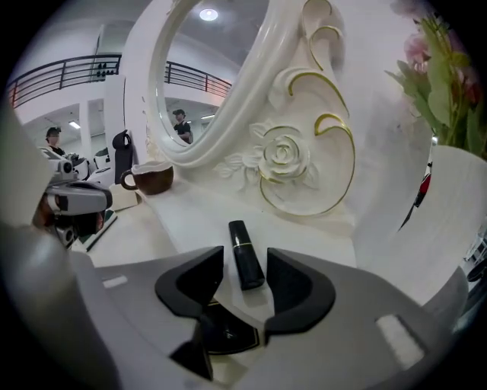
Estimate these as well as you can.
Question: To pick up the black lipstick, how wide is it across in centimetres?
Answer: My estimate is 1.9 cm.

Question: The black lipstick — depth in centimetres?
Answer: Roughly 9.5 cm from the viewpoint.

